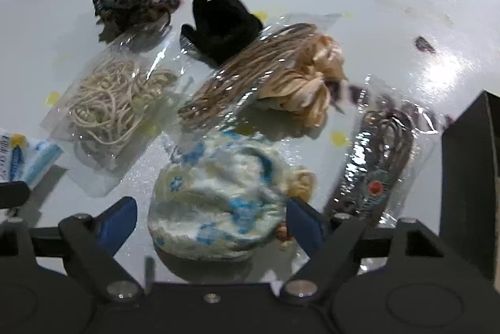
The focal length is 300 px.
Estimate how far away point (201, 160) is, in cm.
15.3
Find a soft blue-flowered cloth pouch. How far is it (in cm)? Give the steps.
Location: (216, 211)
Edge pixels: (197, 260), (246, 137)
Size in the image = √((246 − 197)² + (260 − 137)²) = 132 px
True size ≈ 6.9 cm
Distance from the camera = focal length × true size ÷ size in the image = 300 × 6.9 ÷ 132 = 15.7 cm
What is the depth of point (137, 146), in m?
0.230
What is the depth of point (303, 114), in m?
0.225
